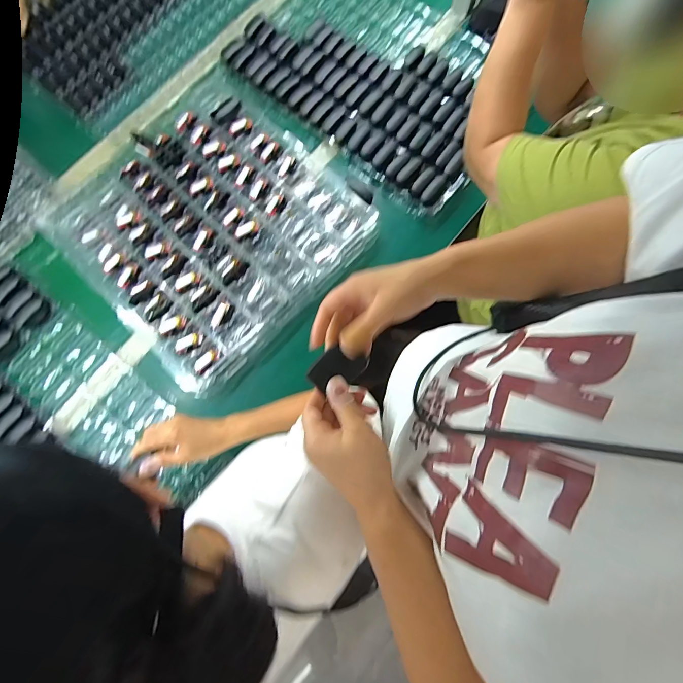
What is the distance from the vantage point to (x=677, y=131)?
0.437 meters

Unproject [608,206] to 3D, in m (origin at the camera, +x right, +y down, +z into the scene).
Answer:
(0.241, -0.121, 0.329)

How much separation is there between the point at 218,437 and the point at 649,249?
52.3 centimetres

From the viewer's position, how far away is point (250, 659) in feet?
0.733

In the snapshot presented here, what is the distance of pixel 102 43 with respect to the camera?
2.538 feet

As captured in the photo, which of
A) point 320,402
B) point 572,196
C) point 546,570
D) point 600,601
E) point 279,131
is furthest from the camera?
point 279,131

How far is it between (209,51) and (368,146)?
0.406 m

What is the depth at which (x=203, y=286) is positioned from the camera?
25.57 inches

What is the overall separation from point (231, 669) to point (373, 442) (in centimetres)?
17.4

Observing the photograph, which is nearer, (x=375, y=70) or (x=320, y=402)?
(x=320, y=402)

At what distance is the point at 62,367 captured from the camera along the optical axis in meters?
0.663

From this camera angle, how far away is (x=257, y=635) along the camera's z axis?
23.6 cm

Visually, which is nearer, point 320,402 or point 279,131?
point 320,402

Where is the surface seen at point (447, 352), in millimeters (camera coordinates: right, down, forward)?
(139, 15, 476)

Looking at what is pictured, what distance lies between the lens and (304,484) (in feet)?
1.149

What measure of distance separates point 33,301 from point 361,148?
26.63 inches

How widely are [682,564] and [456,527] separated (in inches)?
5.02

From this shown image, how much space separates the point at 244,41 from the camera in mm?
778

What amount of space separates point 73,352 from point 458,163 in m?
0.807

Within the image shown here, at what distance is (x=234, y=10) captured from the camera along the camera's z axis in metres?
0.824

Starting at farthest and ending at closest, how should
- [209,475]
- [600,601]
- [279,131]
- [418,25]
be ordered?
[418,25] > [279,131] > [209,475] > [600,601]

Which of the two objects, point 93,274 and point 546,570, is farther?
point 93,274

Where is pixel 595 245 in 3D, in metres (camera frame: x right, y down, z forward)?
(0.224, -0.084, 0.320)
